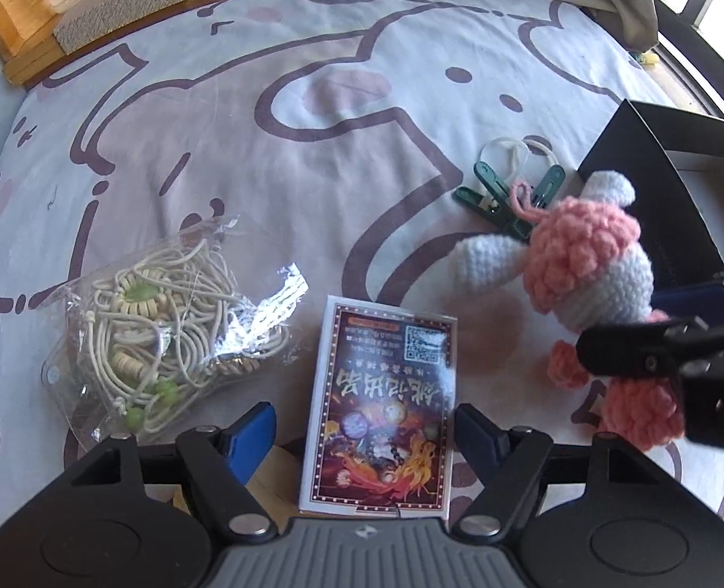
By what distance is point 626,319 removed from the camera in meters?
0.117

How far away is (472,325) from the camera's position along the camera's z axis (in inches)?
7.15

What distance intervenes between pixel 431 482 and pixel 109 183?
26.6cm

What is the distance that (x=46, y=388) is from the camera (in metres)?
0.161

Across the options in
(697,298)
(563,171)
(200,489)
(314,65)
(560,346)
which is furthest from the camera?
(314,65)

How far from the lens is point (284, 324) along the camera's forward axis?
17.3 cm

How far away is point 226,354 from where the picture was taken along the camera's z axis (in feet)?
0.498

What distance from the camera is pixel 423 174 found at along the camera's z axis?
21.3 cm

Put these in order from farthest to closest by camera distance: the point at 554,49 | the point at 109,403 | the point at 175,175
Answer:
the point at 554,49, the point at 175,175, the point at 109,403

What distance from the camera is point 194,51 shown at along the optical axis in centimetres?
27.7

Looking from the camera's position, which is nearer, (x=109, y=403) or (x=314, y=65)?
(x=109, y=403)

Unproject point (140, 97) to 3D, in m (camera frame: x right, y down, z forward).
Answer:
(-0.182, -0.167, 0.256)

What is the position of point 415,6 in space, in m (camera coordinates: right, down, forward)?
(0.051, -0.280, 0.300)

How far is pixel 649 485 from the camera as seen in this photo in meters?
0.057

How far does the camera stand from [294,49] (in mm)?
267

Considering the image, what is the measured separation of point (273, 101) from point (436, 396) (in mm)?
215

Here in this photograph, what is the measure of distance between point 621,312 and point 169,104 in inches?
12.32

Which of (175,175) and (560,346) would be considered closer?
(560,346)

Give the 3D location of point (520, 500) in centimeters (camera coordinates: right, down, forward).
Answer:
(3.0, 3.9, 6.3)

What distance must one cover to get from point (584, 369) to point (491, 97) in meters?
0.200

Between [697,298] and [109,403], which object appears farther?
[109,403]

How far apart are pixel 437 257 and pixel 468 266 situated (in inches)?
1.89

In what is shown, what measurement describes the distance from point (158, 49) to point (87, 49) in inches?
4.61
